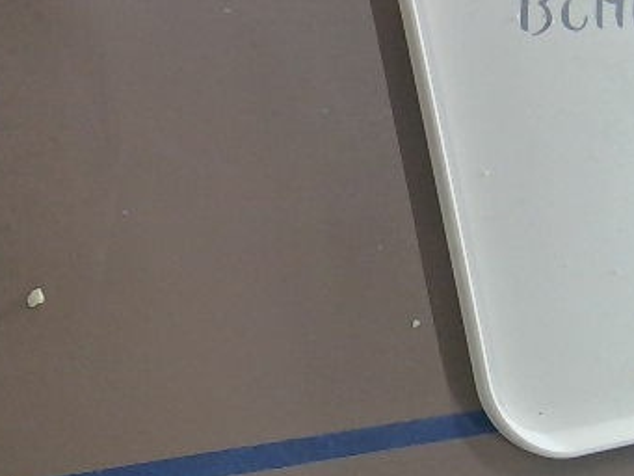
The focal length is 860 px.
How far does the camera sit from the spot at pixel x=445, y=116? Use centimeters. about 37.1 cm
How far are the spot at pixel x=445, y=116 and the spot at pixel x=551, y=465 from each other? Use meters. about 0.150 m
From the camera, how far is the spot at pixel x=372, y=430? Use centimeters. about 32.8 cm
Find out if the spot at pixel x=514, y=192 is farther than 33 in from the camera no
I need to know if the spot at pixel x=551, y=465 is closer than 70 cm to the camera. yes
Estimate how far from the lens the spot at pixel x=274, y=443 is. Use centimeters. about 31.3 cm
